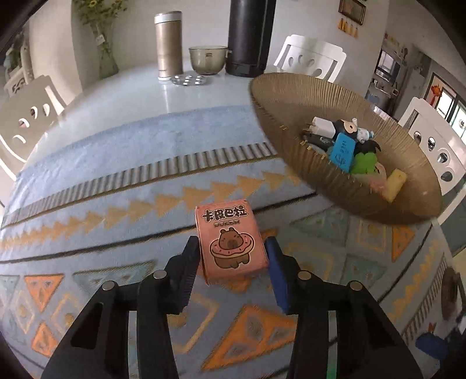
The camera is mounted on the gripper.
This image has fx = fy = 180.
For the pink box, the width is 3.9 centimetres.
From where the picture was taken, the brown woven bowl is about 21.5 centimetres away.
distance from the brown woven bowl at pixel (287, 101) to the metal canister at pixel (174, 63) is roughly 32.8 centimetres
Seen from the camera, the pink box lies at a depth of 10.7 centimetres.
